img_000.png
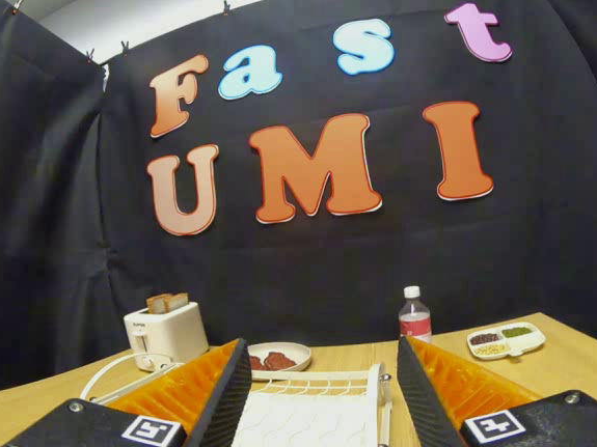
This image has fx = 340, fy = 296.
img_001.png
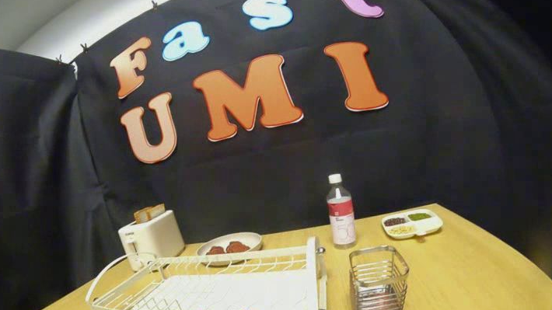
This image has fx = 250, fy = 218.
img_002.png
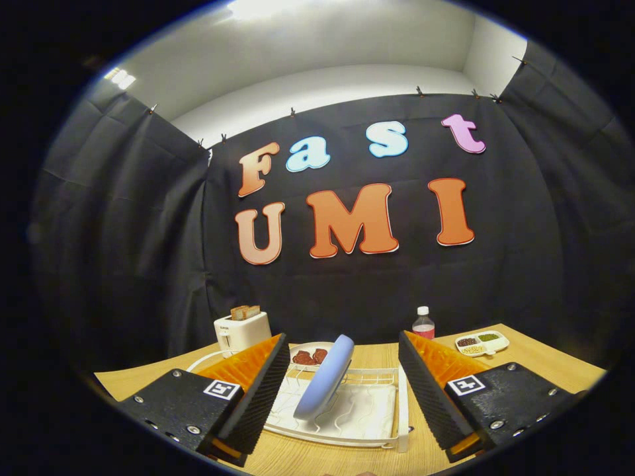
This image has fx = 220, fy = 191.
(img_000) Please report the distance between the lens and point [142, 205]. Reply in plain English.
Point [142, 205] sits about 1068 millimeters away.
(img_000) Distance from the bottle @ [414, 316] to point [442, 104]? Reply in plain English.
Roughly 663 millimeters.
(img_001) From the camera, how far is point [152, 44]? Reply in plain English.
963 millimeters.
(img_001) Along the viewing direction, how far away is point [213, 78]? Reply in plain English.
It's roughly 919 millimeters from the lens.
